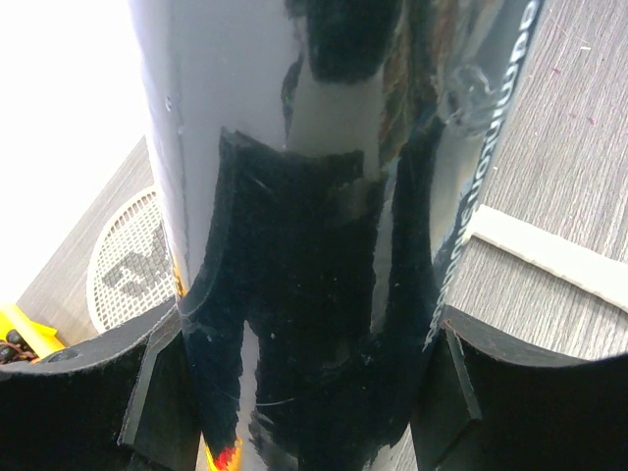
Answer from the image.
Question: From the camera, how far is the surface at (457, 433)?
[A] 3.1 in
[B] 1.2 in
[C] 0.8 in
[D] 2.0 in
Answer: A

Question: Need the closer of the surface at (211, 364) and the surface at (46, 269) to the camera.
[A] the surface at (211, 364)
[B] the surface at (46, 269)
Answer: A

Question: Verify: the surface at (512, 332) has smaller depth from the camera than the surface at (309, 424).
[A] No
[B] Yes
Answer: A

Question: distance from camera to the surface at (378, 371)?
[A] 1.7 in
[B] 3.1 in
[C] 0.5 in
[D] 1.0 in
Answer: B

